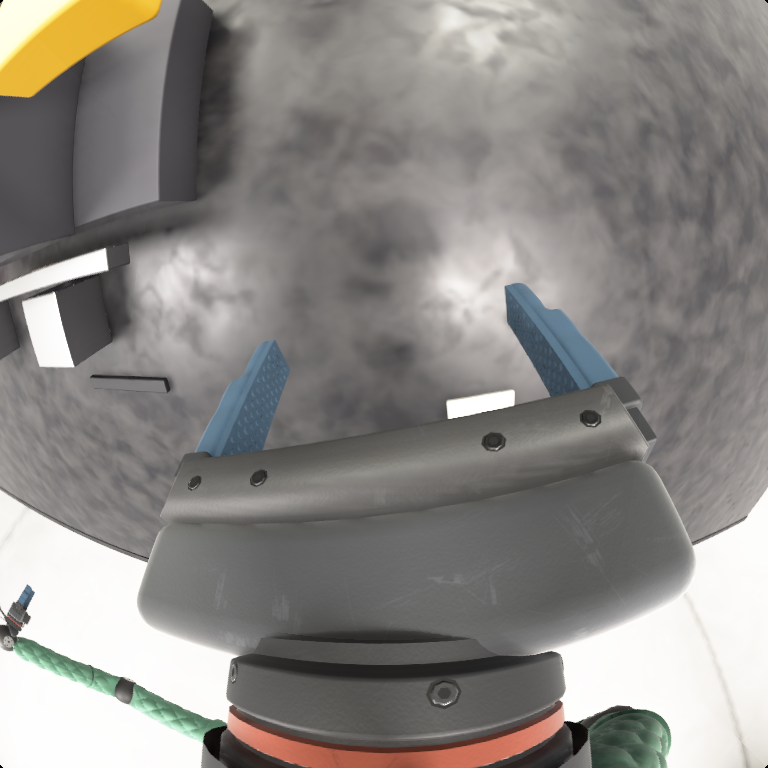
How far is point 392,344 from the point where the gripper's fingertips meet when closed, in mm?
99

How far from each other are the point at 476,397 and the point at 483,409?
0.046 ft

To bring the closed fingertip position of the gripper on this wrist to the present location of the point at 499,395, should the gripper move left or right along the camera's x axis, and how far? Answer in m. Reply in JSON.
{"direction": "right", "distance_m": 0.095}

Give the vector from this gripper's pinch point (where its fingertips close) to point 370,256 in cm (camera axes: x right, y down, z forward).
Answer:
(-1.2, -6.4, 6.7)

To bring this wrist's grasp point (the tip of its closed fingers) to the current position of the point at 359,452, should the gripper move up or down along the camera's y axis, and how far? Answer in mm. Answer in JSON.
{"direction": "down", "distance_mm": 40}

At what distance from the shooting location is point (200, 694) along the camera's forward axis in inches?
35.75

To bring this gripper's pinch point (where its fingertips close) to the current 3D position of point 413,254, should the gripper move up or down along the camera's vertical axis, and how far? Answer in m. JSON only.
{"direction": "up", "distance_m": 0.065}

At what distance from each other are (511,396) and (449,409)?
0.182ft

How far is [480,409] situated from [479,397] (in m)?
0.01

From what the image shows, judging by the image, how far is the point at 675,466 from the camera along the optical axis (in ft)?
1.07

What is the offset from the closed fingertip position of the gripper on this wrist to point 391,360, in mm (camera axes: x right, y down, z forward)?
(3, 7, 105)

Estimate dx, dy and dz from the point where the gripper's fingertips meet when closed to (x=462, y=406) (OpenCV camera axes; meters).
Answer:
(0.064, 0.045, 0.120)

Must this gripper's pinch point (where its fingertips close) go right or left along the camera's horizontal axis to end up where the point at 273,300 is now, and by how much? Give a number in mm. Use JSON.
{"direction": "left", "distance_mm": 86}

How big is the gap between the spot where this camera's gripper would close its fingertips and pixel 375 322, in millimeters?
93

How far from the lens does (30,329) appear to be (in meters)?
0.17

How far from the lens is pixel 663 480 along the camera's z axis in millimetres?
339

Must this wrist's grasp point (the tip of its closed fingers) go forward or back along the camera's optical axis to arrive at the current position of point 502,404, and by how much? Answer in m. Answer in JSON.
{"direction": "forward", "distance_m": 0.118}

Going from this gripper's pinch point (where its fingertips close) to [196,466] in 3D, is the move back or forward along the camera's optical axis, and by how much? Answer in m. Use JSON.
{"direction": "back", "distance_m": 0.075}

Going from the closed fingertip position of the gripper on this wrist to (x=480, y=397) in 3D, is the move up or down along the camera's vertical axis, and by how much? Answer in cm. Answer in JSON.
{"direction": "down", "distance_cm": 3.7}

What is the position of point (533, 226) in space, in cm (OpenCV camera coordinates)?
(10.9, -11.5, 20.2)
